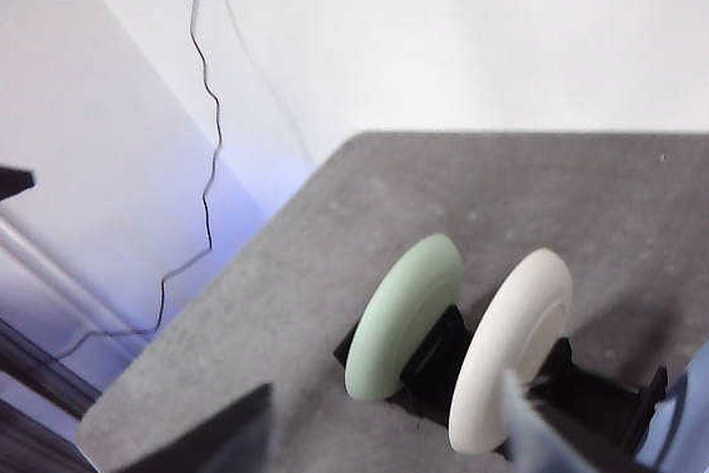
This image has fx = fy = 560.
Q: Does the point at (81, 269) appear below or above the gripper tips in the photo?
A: above
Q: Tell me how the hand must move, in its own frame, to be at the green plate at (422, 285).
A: 2.8 cm to the right, then 11.9 cm down, then 38.8 cm forward
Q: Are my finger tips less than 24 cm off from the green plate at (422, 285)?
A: no
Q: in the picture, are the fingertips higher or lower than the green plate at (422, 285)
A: lower
